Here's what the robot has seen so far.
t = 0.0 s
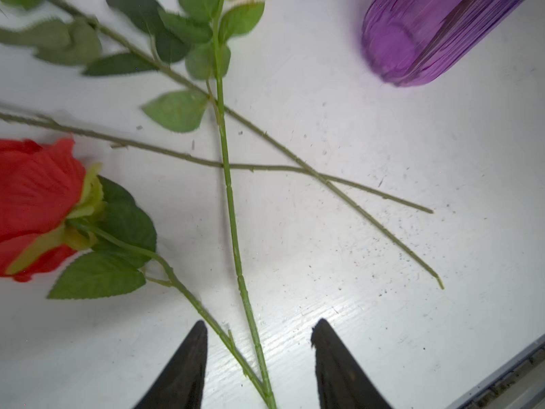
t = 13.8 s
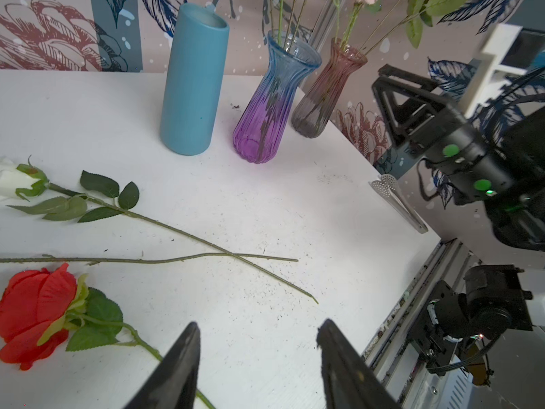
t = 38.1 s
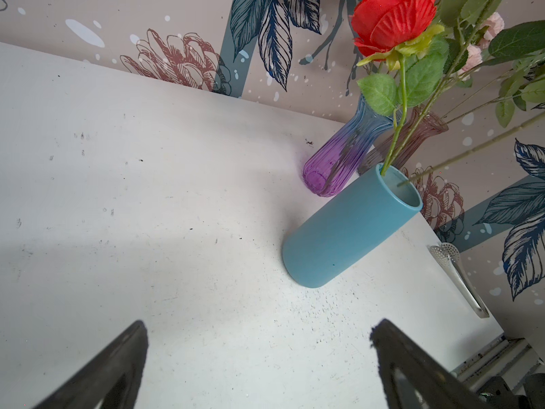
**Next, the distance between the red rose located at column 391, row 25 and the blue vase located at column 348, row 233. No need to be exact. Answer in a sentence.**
The Euclidean distance from the red rose located at column 391, row 25 to the blue vase located at column 348, row 233 measures 214 millimetres.

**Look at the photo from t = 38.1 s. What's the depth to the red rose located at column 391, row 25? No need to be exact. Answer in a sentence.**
From where the picture was taken, the red rose located at column 391, row 25 is about 217 millimetres away.

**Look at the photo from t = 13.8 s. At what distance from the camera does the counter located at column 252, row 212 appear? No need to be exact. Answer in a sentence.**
The scene depth at the counter located at column 252, row 212 is 437 millimetres.

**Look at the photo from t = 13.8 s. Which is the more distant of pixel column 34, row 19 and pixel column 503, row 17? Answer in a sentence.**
Of the two, pixel column 34, row 19 and pixel column 503, row 17, the farther is pixel column 503, row 17.

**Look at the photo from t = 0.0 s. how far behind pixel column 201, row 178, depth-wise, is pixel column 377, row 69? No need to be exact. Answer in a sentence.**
The front-to-back separation from pixel column 201, row 178 back to pixel column 377, row 69 is 69 millimetres.

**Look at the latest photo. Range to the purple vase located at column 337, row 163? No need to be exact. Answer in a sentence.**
The camera sees the purple vase located at column 337, row 163 at a depth of 504 millimetres.

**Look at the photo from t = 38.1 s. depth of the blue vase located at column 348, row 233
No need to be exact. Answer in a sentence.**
The image puts the blue vase located at column 348, row 233 at a depth of 310 millimetres.

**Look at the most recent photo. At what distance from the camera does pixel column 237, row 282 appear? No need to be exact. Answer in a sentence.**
The range from the camera to pixel column 237, row 282 is 357 millimetres.

